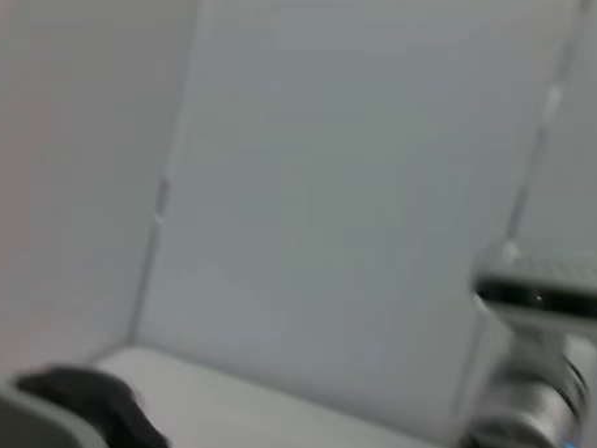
Which is further off, point (241, 80) or point (110, 126)?
=> Probably point (241, 80).
Along the viewing direction, how far away is point (566, 62)?
=> Around 808 millimetres.
Depth reading at point (56, 355)?
=> The depth is 783 millimetres.
What depth would a depth sensor at the camera report for point (459, 33)?
=> 823 millimetres or so.
Find the distance between point (56, 355) and point (459, 33).
=> Approximately 519 millimetres.
